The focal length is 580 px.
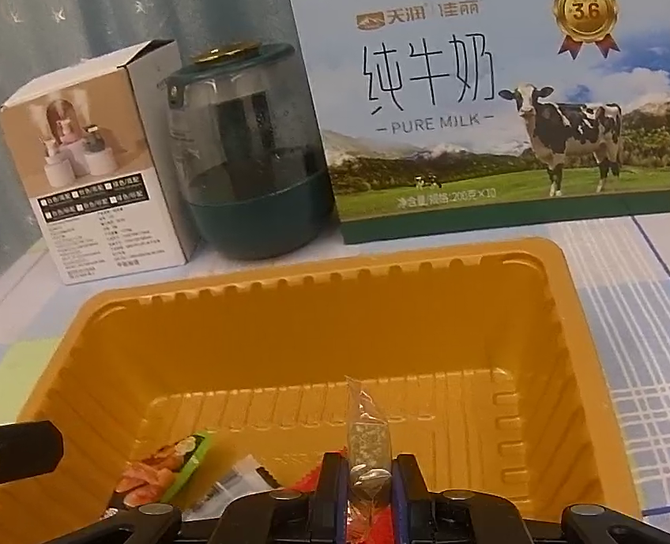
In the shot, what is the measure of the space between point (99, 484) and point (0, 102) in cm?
62.0

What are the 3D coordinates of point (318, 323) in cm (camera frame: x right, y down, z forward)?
(-0.9, 2.7, 31.2)

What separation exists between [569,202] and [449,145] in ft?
0.340

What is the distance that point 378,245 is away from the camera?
0.463 metres

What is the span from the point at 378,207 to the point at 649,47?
0.239 metres

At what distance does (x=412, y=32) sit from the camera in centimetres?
38.2

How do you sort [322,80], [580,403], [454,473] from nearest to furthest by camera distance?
[580,403] → [454,473] → [322,80]

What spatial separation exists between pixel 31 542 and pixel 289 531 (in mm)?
212

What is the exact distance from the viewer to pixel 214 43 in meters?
0.644

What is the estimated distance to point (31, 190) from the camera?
47.6 cm

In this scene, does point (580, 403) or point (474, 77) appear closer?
point (580, 403)

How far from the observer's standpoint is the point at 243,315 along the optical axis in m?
0.316

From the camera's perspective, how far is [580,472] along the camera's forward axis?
0.190 metres

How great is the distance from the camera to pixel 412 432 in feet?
0.938

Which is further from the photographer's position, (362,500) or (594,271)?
(594,271)

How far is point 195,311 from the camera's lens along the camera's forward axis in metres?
0.321

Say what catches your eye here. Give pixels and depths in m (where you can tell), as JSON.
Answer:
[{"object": "small clear-wrapped candy", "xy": [370, 437]}, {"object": "orange plastic tray", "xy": [330, 275], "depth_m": 0.301}]

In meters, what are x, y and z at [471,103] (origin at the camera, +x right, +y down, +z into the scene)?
(0.095, -0.121, 0.402)
